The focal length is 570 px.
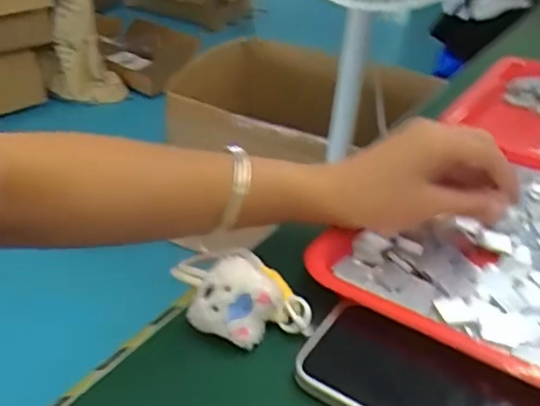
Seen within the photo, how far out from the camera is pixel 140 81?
1.790m

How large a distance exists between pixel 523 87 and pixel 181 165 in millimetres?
482

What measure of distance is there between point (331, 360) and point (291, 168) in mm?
125

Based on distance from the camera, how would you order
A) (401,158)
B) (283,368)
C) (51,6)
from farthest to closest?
1. (51,6)
2. (401,158)
3. (283,368)

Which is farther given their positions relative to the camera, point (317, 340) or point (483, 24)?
point (483, 24)

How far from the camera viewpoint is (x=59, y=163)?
334 mm

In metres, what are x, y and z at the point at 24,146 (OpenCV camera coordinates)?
(-0.138, -0.032, 0.323)

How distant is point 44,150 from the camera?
0.327 metres

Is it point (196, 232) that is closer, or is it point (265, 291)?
point (265, 291)

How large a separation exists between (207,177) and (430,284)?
6.48 inches

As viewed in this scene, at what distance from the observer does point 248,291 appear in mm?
342

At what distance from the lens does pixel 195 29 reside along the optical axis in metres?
2.027

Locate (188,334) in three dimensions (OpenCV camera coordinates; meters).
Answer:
(-0.050, 0.081, 0.352)

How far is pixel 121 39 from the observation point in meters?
1.690

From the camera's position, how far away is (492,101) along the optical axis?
59.7 cm

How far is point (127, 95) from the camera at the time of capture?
1.727 m

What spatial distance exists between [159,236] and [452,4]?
127.2 cm

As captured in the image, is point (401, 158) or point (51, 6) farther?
point (51, 6)

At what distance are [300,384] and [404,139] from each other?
6.59 inches

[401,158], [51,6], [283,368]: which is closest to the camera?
[283,368]

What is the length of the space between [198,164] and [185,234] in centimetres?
5.5

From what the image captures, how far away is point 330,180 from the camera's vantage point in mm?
375

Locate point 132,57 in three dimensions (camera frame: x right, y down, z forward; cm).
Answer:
(-42.9, -45.6, 179.7)
